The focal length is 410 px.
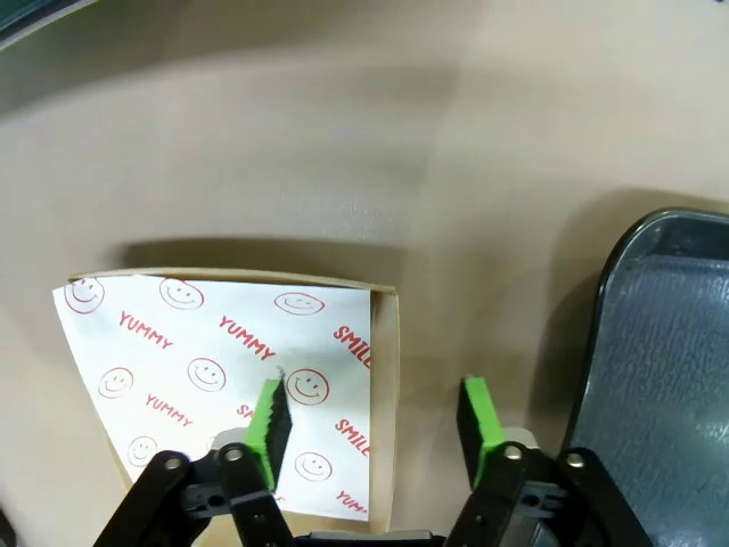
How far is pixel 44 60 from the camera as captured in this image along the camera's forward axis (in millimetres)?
139

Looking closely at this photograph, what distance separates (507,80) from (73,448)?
0.310 metres

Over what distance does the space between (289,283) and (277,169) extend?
0.042 metres

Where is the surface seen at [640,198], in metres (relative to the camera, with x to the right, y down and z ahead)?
(0.101, -0.032, 0.129)

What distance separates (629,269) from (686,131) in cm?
6.1

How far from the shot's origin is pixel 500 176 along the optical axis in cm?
13.5

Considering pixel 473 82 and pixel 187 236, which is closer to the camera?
pixel 473 82

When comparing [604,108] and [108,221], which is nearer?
[604,108]

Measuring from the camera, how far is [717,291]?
0.433ft

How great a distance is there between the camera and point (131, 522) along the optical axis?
0.219ft

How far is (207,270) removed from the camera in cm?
13.7

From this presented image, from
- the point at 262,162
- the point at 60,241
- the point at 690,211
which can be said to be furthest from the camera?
the point at 60,241

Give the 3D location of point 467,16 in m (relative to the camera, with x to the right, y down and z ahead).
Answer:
(0.034, -0.092, 0.119)

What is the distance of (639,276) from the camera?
135 millimetres

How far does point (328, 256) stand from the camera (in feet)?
0.492

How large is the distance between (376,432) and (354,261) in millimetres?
73

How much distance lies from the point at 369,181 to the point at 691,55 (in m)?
0.142

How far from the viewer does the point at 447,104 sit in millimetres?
130

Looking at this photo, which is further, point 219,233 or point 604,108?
point 219,233

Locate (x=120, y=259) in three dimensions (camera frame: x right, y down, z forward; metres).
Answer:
(-0.112, -0.011, 0.162)

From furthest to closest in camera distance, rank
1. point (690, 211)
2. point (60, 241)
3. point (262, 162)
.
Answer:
point (60, 241) → point (262, 162) → point (690, 211)

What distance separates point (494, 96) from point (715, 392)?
0.169 m

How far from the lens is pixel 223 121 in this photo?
14.0 centimetres
